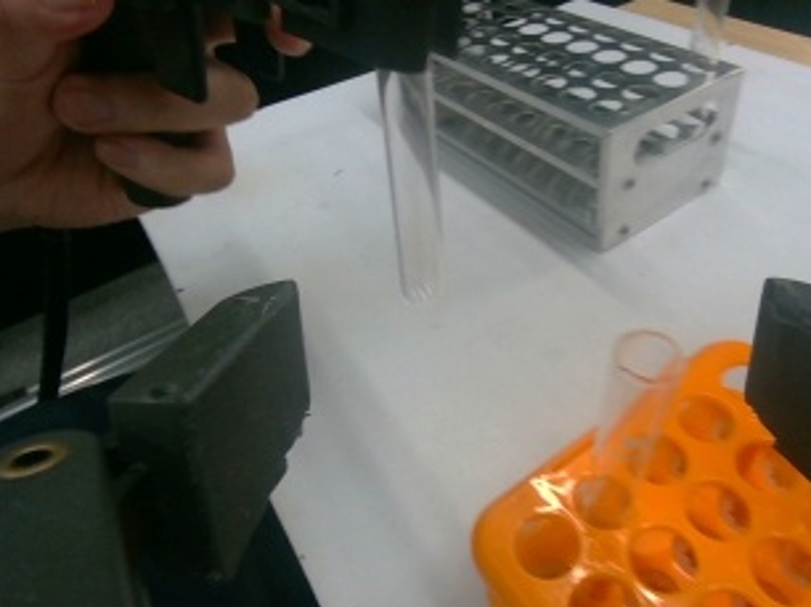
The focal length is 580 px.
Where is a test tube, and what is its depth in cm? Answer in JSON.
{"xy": [650, 361], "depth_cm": 12.3}
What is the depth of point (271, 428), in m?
0.082
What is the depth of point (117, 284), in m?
1.343
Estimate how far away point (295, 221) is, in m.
0.378
